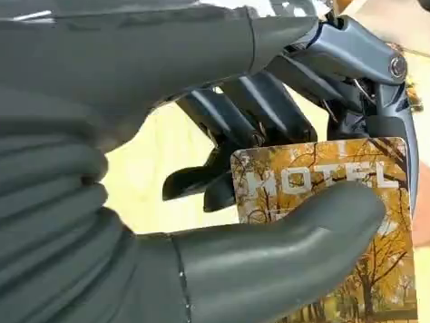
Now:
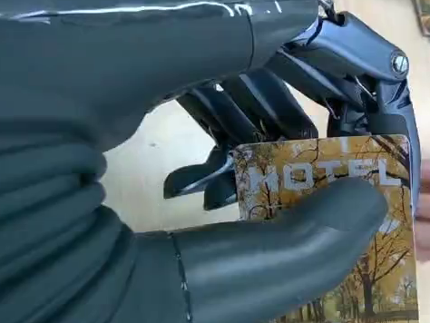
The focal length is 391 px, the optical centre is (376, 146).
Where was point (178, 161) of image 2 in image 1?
hidden
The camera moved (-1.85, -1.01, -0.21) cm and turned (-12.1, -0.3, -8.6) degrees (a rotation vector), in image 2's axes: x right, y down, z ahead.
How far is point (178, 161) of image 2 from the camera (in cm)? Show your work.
Match in image 1: hidden, so can't triangulate
Estimated depth ~ 21.6 cm
